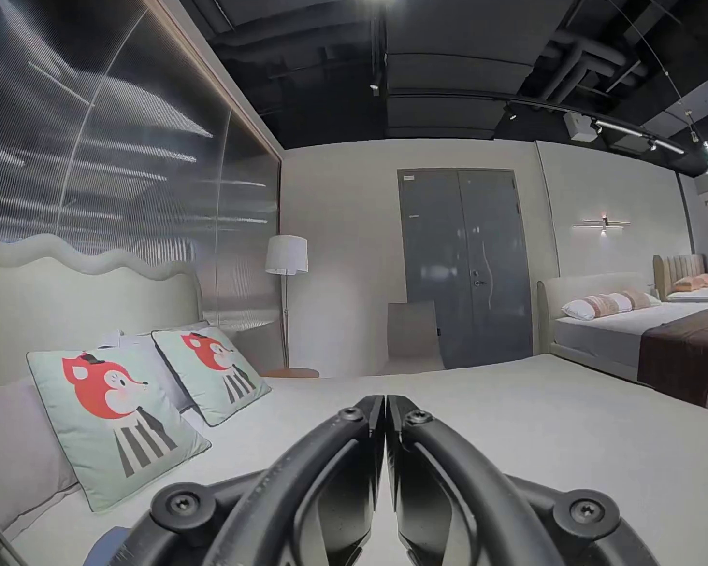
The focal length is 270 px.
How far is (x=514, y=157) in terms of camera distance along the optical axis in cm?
281.2

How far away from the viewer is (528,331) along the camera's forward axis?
106.77 inches

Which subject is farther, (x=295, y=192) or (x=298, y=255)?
(x=295, y=192)

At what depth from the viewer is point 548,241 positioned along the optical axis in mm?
2711

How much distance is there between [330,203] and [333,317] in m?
1.261

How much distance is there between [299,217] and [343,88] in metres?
1.880

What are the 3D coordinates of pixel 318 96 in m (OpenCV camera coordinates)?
(-0.553, -2.485, 3.143)

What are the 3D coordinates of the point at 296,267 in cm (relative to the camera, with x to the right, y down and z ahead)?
(-47.9, -13.0, 227.7)

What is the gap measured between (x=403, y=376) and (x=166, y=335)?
3.444 ft

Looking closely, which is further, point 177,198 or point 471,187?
point 471,187

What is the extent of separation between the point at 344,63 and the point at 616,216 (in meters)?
4.185

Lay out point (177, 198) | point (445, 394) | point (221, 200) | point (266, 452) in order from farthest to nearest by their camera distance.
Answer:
point (221, 200), point (177, 198), point (445, 394), point (266, 452)

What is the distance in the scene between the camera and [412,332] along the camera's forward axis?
6.487 feet

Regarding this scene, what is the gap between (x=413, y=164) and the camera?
115.70 inches

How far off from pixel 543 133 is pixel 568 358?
297.9 cm

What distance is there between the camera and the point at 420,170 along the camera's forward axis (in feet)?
9.601

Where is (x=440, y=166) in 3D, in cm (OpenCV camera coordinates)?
(97.8, -136.3, 290.4)

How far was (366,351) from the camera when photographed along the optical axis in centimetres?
284.8

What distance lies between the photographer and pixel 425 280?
2860mm

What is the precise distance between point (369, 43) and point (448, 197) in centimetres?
204.5

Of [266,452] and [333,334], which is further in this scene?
[333,334]

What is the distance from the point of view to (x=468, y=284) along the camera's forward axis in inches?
110.81

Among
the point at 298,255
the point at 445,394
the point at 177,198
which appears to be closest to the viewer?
the point at 445,394
